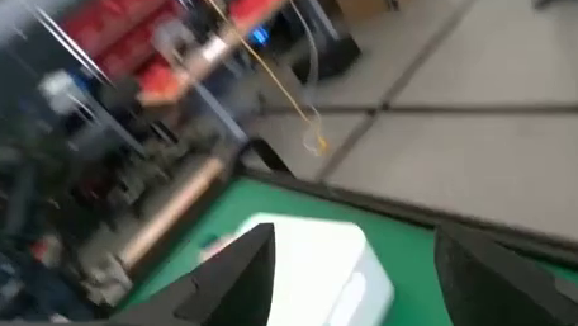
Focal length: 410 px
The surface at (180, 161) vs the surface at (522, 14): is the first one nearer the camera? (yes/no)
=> no
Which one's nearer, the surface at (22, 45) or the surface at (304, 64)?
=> the surface at (304, 64)
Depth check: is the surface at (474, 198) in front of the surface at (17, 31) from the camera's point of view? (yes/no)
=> yes
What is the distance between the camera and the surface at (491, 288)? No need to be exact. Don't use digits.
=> seven centimetres
